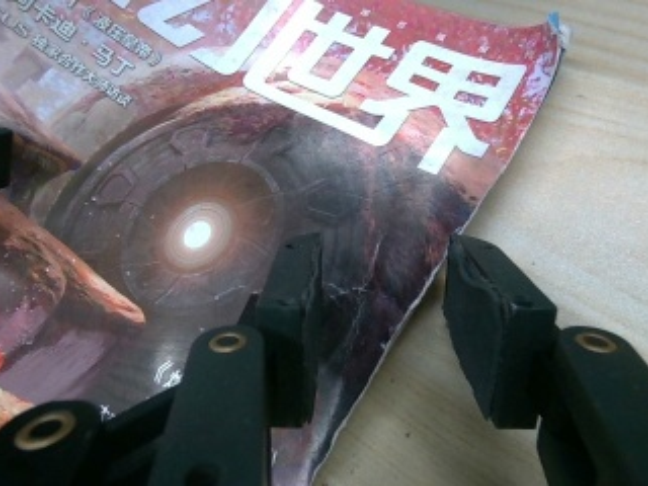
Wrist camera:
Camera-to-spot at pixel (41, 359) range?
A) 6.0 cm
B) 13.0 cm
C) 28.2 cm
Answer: B) 13.0 cm
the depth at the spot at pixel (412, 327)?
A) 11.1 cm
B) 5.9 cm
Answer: A) 11.1 cm
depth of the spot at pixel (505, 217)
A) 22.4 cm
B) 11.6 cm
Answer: B) 11.6 cm
